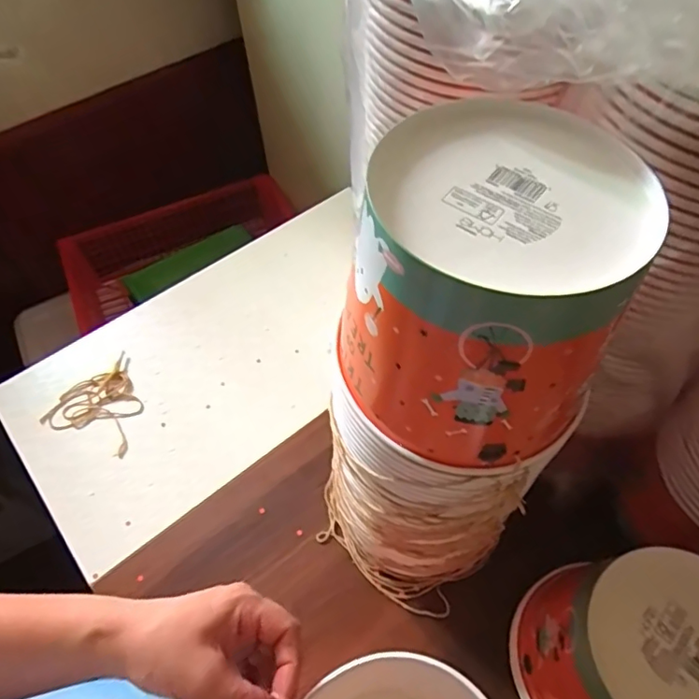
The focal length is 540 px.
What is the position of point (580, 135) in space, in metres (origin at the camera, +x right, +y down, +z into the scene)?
(0.117, -0.108, 0.273)

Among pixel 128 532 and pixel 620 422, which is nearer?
pixel 620 422

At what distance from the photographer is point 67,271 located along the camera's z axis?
3.698 feet

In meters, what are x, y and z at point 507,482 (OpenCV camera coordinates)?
(0.093, 0.079, 0.319)

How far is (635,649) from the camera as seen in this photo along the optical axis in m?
0.37

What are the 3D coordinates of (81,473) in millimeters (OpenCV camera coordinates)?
(-292, 135, 589)

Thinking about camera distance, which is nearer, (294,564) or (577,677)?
(577,677)

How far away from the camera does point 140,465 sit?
0.59 metres

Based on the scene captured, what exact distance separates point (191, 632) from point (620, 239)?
31.4 cm

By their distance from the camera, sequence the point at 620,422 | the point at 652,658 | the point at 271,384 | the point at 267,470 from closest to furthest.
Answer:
the point at 652,658
the point at 620,422
the point at 267,470
the point at 271,384

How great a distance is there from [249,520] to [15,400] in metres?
0.32

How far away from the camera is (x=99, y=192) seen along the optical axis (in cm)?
111.8

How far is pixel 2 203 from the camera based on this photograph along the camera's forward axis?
99.8cm

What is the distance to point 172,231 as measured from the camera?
1.13 meters

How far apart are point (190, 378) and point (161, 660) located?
37.9cm

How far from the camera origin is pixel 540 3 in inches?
9.79

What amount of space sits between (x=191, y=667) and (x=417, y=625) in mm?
254

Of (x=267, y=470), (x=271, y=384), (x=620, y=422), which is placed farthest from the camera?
(x=271, y=384)

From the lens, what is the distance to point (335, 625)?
0.51 metres

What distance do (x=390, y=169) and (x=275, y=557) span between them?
0.41 metres

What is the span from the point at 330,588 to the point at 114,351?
15.01 inches

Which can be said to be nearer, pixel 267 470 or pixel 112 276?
pixel 267 470

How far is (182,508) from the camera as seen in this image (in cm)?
56.9
